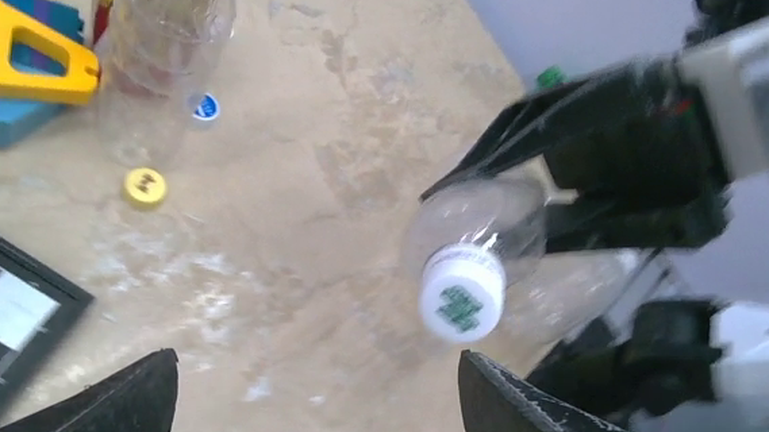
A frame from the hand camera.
[request] How far forward of the tool tip is the bottle at (172, 8), along the tool axis?
a. 20.0 centimeters
b. 4.5 centimeters
c. 42.1 centimeters
d. 9.5 centimeters
[reply] a
[request] hmm, the bottle at (172, 8)... left of my hand or right?
a. right
b. left
[reply] b
[request] What lateral offset separates the white cap at (461, 304) from the gripper's fingertips?
a. 4.9 centimeters right
b. 4.9 centimeters left
[reply] a
[request] What's the distance between the gripper's fingertips and the yellow cap at (145, 189)?
a. 53.5 centimeters
b. 15.5 centimeters
c. 28.8 centimeters
d. 8.3 centimeters
[reply] c
[request] what's the forward distance to the white cap at (461, 304) from the fingertips along the tool axis
a. 0.7 centimeters
b. 1.6 centimeters
c. 3.5 centimeters
[reply] c
